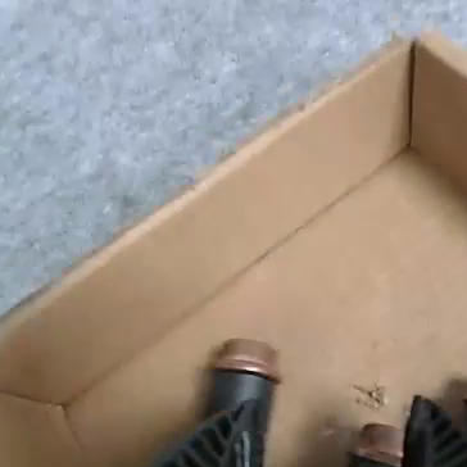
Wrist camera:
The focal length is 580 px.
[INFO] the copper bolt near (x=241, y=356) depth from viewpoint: 6 inches.
